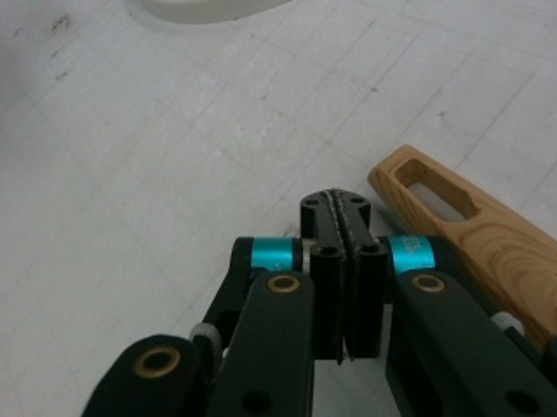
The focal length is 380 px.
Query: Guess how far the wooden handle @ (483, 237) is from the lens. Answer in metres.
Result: 0.076 metres, roughly.
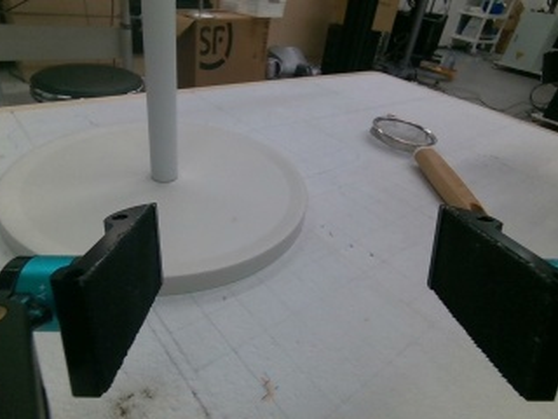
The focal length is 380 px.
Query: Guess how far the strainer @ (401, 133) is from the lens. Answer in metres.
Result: 0.437 metres, roughly.
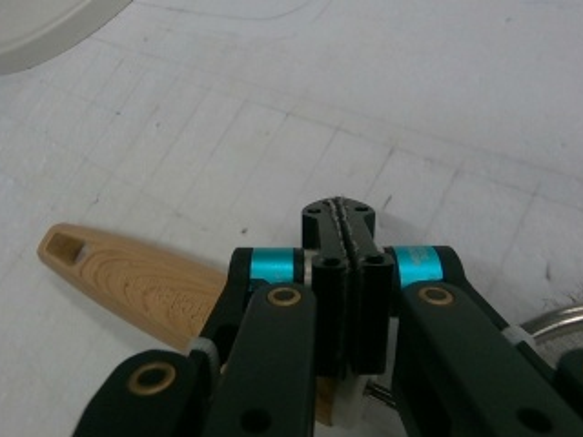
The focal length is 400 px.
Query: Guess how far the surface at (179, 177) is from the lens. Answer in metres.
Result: 0.142 metres, roughly.
